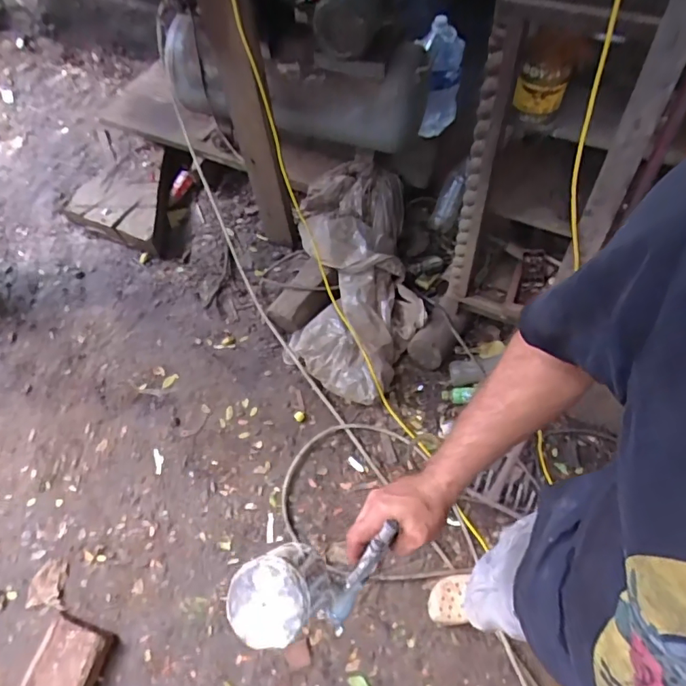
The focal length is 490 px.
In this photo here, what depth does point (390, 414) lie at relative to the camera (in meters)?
1.548

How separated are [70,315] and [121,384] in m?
0.339

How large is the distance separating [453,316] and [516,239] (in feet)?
1.027

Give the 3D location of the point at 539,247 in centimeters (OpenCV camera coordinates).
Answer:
(58.7, -28.5, 146.5)

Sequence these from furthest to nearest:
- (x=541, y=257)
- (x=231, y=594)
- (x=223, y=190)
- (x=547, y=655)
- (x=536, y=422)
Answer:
(x=223, y=190) → (x=541, y=257) → (x=547, y=655) → (x=536, y=422) → (x=231, y=594)

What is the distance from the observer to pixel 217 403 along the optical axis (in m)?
1.641

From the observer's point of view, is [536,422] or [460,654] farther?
[460,654]

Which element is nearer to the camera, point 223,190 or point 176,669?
point 176,669

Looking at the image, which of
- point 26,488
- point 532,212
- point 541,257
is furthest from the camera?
point 26,488

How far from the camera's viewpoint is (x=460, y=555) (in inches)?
52.78

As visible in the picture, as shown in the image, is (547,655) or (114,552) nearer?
(547,655)

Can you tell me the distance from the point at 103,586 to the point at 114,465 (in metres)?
0.342

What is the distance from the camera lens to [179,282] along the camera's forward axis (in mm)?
1901

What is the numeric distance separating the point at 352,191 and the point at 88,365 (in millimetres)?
1136

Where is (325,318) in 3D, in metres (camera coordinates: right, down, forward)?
(-0.059, -0.079, 1.608)

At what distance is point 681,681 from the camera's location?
28.9 cm

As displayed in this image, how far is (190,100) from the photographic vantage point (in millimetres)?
1861

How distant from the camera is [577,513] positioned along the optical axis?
0.545m

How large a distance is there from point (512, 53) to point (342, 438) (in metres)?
1.103

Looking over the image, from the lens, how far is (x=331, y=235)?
162.0 cm

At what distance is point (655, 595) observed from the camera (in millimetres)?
292

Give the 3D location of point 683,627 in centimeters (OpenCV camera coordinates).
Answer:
(19.4, 16.2, 27.9)

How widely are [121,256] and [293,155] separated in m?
0.816
